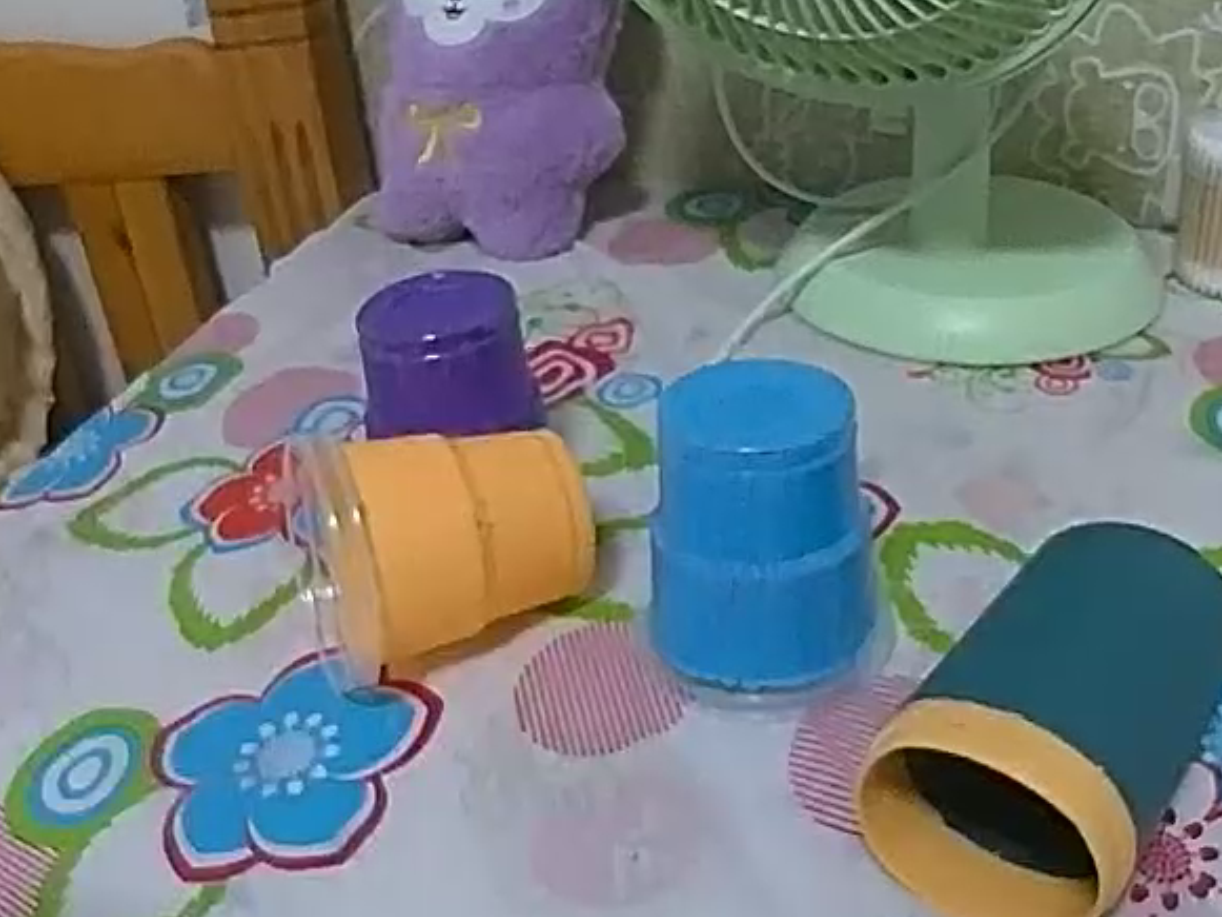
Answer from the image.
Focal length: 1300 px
> How far should the jaws open to grab the blue cup near x=758, y=533?
5.8 cm
> Estimate the real-world distance between the orange cup near x=432, y=543 and the purple cup near x=442, y=352.
7.3 cm
> The blue cup near x=758, y=533 — real length?
9.2 cm
> For the blue cup near x=758, y=533 and the purple cup near x=442, y=352, which is farther from the camera?
the purple cup
